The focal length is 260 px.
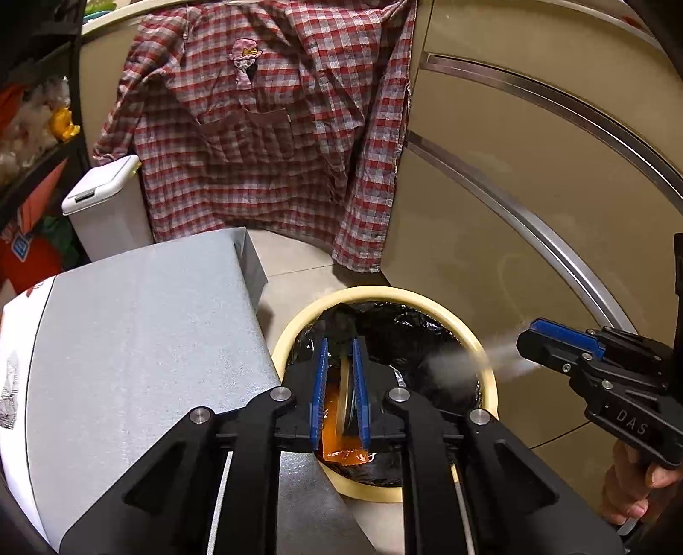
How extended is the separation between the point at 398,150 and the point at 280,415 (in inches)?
20.77

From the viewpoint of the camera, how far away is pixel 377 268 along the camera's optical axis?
66.5 centimetres

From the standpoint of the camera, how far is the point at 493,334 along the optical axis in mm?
370

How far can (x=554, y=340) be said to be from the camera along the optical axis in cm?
11.2

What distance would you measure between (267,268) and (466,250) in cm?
56.5

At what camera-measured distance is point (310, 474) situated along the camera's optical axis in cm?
17.0

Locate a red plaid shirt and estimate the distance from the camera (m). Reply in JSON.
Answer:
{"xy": [265, 127], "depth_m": 0.580}

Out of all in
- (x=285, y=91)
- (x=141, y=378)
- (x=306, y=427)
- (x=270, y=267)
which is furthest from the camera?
(x=270, y=267)

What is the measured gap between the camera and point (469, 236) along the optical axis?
38.5 cm

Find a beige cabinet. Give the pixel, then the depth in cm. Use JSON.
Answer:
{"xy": [512, 222], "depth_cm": 30.4}

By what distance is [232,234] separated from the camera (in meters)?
0.381

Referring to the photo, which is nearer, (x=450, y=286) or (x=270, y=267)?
(x=450, y=286)

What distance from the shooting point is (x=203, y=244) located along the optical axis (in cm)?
34.0

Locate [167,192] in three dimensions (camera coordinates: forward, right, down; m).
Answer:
(0.644, -0.533, -0.261)

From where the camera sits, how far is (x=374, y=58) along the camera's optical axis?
1.279 feet

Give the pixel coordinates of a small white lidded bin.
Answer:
[106, 205]

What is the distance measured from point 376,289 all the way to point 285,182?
528mm

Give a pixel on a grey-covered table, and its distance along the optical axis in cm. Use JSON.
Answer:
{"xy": [141, 324], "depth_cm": 23.5}

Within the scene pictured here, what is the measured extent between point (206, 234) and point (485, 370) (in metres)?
0.439

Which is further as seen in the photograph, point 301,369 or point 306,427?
point 301,369

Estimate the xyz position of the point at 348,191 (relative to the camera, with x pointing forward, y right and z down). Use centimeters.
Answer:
(63.8, 1.7, -21.7)
